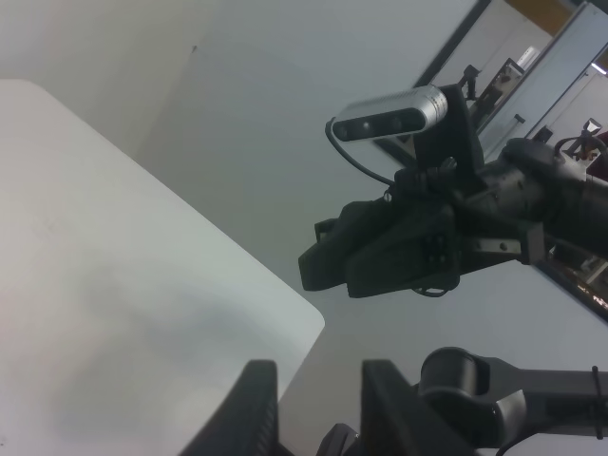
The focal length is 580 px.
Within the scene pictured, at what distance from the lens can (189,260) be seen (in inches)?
28.68

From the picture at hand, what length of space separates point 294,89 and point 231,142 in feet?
0.639

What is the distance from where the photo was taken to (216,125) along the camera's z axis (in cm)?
133.5

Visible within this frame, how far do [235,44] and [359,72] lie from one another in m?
0.284

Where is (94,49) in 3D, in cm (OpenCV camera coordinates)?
(-37.5, -31.5, 104.7)

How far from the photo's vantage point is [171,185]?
4.637ft

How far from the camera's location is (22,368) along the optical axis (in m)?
0.453

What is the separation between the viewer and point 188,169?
1.384 metres

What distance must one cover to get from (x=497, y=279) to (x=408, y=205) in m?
0.929

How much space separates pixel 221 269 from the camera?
75.6cm

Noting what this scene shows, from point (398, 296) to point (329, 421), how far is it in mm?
379

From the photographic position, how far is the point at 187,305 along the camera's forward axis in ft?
2.118

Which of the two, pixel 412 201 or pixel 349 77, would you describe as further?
pixel 349 77

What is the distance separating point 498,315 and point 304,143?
558mm

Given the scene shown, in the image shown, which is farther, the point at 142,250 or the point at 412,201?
the point at 142,250

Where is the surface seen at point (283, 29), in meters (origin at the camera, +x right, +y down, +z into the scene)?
(-0.042, -0.416, 1.235)

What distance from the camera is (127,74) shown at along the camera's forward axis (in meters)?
1.173

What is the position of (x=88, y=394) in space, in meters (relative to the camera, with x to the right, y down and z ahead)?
(-0.172, 0.136, 0.468)

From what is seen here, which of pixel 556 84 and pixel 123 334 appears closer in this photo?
pixel 123 334

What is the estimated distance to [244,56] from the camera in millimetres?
1274

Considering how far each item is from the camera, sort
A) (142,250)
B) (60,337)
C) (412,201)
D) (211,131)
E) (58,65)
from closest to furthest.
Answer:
(412,201) < (60,337) < (142,250) < (58,65) < (211,131)

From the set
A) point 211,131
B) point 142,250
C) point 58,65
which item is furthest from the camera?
point 211,131

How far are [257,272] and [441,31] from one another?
0.657 m
